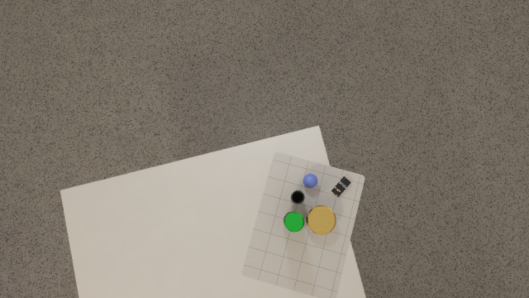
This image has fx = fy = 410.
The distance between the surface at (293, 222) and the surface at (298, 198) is 149 millimetres.
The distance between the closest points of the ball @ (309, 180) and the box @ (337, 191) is 48 millimetres.
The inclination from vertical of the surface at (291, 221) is 89 degrees.
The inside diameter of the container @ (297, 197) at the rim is 32 millimetres.
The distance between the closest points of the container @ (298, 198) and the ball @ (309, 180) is 24 millimetres.
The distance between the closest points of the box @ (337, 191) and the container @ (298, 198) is 87 millimetres.
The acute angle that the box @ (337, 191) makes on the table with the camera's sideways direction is 48 degrees.
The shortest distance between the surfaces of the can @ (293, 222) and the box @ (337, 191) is 118 millimetres.
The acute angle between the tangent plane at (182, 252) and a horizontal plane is 0 degrees.
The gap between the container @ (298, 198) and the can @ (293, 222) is 22 millimetres.
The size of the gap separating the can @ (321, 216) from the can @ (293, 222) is 13 millimetres.
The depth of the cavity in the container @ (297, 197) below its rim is 66 millimetres.
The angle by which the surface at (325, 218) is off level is 0 degrees.
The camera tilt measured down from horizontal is 82 degrees.
